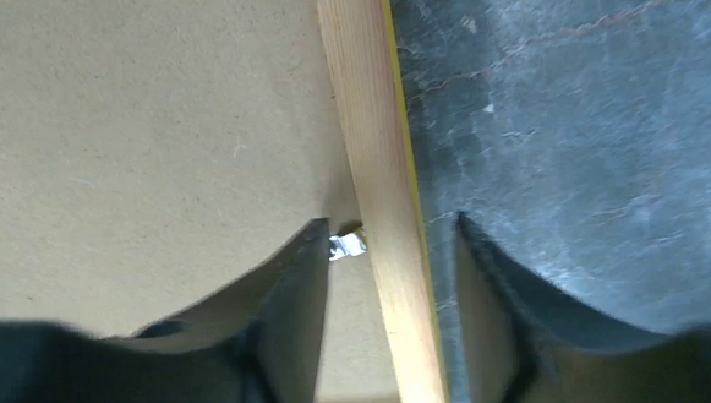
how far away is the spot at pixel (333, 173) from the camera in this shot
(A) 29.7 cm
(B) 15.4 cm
(B)
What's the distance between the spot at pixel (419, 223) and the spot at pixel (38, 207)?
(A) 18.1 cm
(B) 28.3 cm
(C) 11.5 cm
(C)
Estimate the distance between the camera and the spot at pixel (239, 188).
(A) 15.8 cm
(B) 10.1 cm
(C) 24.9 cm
(A)
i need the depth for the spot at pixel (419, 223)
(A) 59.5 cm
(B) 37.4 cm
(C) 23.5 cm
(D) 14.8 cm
(D)
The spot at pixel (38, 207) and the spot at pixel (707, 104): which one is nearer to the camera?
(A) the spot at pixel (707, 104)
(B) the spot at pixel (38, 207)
(A)
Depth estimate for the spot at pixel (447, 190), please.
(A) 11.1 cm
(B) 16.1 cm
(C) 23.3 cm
(B)
